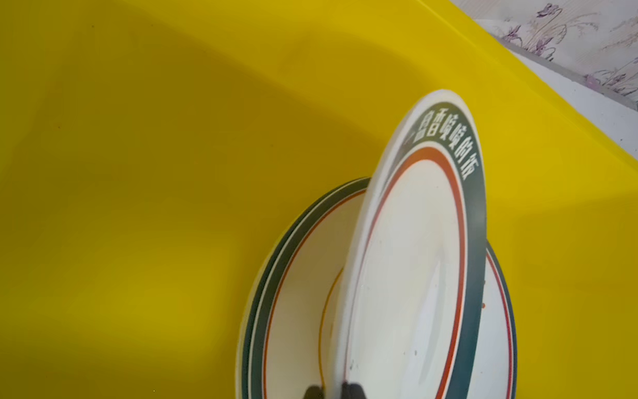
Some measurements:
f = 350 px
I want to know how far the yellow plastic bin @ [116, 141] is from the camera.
16.8 centimeters.
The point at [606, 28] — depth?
39.5 centimeters.
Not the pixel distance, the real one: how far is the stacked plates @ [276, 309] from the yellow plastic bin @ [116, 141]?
10.4 centimeters.
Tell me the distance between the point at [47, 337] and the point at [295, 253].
10.3 centimeters.
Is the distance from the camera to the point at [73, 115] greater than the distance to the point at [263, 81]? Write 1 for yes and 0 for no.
0
